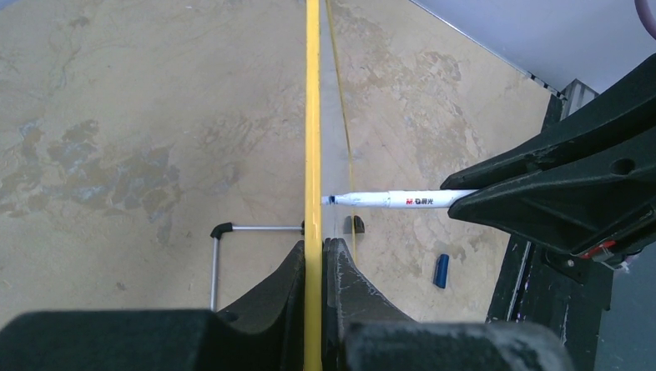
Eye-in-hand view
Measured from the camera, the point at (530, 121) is 59 cm away.
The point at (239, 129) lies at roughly 46 cm from the camera.
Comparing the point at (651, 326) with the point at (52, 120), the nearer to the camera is the point at (52, 120).
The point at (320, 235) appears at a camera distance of 13 cm.
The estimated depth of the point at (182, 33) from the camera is 50 cm.
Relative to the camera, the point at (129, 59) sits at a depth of 46 cm.
